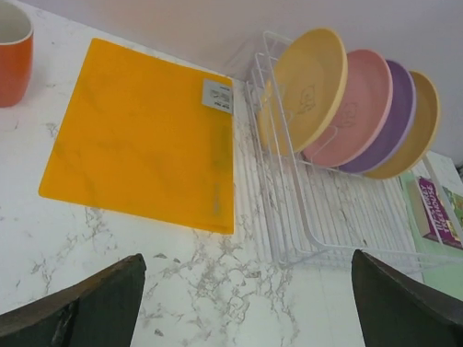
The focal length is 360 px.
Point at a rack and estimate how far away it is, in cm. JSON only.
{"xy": [325, 213], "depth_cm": 61.3}
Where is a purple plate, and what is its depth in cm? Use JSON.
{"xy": [390, 138], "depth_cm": 56.9}
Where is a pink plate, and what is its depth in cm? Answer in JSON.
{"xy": [358, 121], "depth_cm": 58.1}
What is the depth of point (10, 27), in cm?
39.8
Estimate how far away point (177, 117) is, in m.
0.562
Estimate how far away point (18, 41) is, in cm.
37.5
